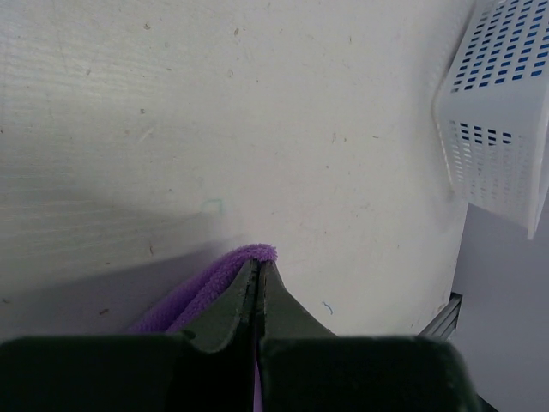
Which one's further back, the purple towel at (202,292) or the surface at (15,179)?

purple towel at (202,292)

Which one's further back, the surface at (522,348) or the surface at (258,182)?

surface at (522,348)

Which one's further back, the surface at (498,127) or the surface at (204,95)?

surface at (498,127)

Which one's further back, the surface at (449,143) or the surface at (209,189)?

surface at (449,143)

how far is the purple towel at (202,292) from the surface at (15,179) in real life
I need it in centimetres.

7.9

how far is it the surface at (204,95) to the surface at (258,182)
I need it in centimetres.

5.5

